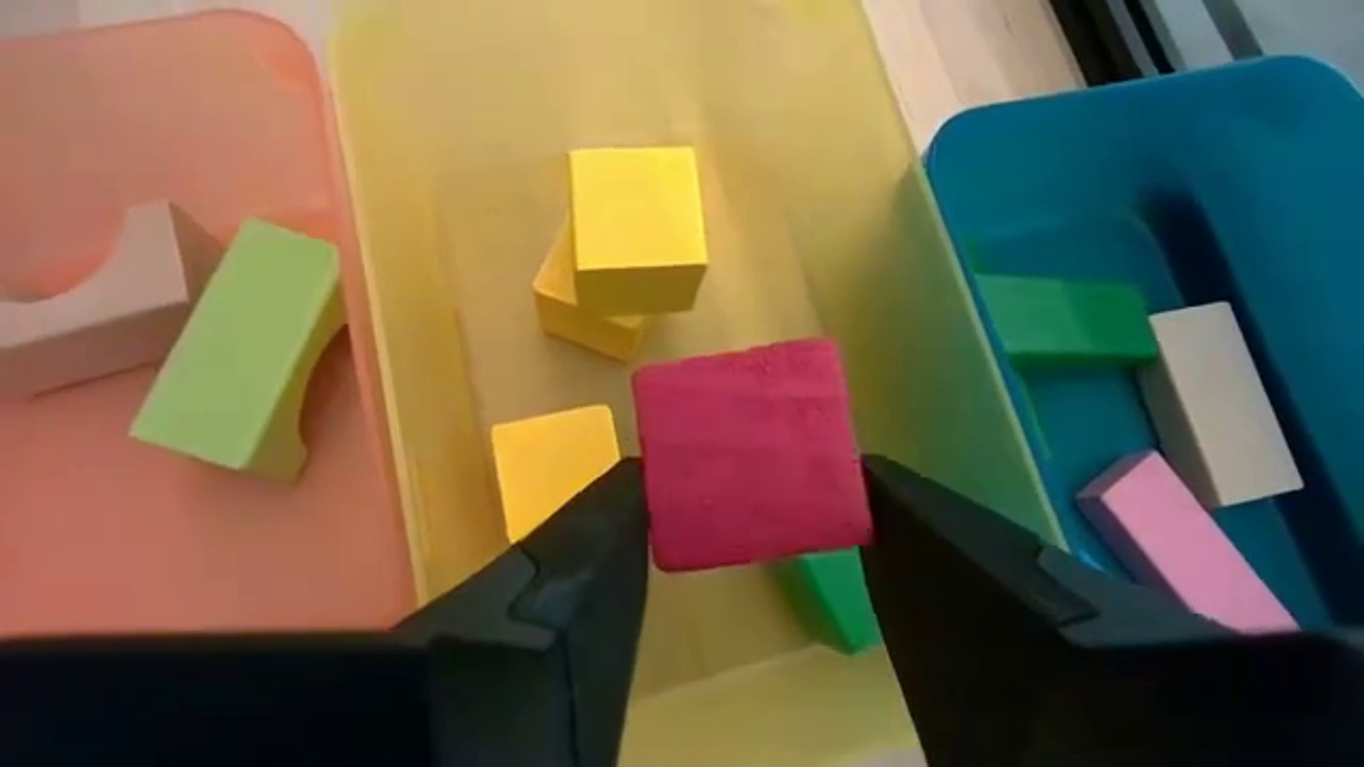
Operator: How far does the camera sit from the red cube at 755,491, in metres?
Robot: 0.091 m
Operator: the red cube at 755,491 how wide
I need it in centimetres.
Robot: 2.9 cm
